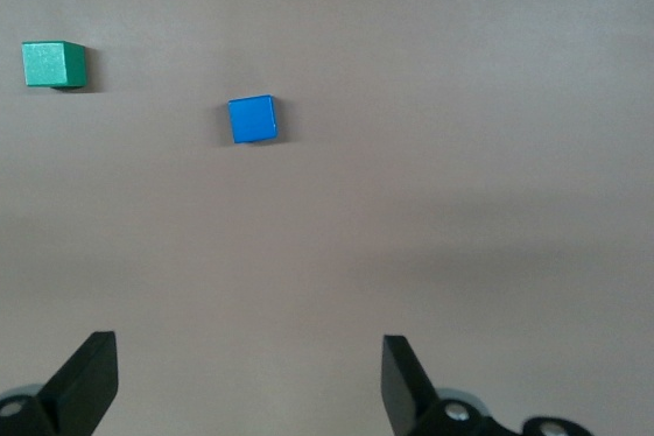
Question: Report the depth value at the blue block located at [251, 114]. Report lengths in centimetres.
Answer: 51.5 cm

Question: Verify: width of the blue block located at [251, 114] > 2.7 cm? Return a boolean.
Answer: true

